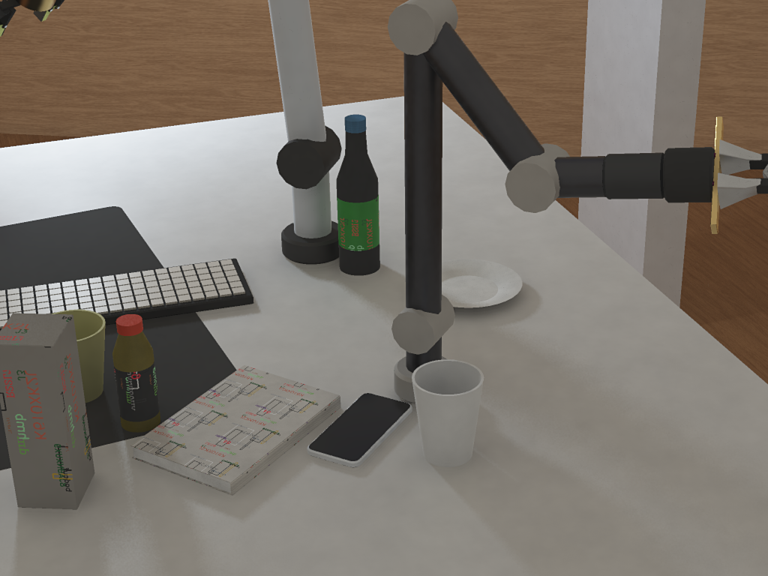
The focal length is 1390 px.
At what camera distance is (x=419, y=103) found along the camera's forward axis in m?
1.53

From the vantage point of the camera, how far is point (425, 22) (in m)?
1.47

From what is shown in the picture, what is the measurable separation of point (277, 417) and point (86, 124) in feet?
11.92

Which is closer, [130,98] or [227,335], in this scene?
[227,335]

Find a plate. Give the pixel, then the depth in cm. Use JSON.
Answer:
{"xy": [478, 283], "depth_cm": 197.5}

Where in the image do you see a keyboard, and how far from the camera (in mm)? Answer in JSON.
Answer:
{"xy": [136, 292], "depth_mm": 1940}

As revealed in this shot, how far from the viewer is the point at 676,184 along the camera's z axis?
141.1 cm

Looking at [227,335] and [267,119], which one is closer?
[227,335]

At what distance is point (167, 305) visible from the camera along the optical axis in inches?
75.18

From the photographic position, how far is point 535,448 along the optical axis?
1.60 metres

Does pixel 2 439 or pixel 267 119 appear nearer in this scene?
pixel 2 439

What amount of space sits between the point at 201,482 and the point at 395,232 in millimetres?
705

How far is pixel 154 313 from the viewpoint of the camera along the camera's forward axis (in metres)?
1.90

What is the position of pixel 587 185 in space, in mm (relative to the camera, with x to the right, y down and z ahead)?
(213, -107, 1447)

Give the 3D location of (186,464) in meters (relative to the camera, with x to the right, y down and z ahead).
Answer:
(-0.222, 0.198, 1.554)

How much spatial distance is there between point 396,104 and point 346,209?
75.5 centimetres

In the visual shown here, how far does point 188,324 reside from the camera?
188.9 centimetres

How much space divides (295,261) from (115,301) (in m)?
0.28

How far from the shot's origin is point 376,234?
78.79 inches
